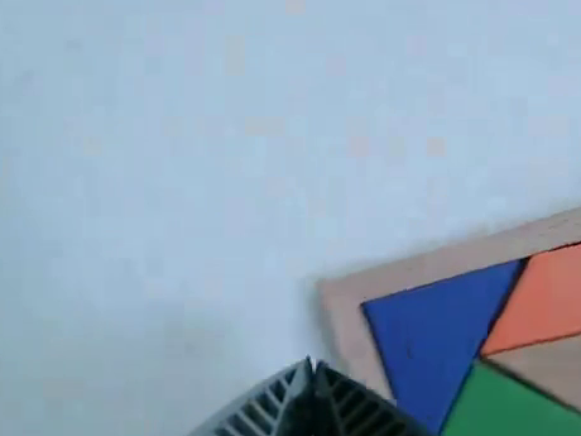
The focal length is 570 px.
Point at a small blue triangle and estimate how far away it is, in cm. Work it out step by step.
Pixel: (431, 329)
Endpoints: (380, 298), (479, 348)
Apparent size = √((479 − 380)² + (348 − 298)²) = 111 px
Physical size ≈ 3.0 cm
Depth = focal length × physical size / apparent size = 570 × 3.0 / 111 = 15.4 cm
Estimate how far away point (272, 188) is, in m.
0.165
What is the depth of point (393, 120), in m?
0.168
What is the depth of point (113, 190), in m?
0.164
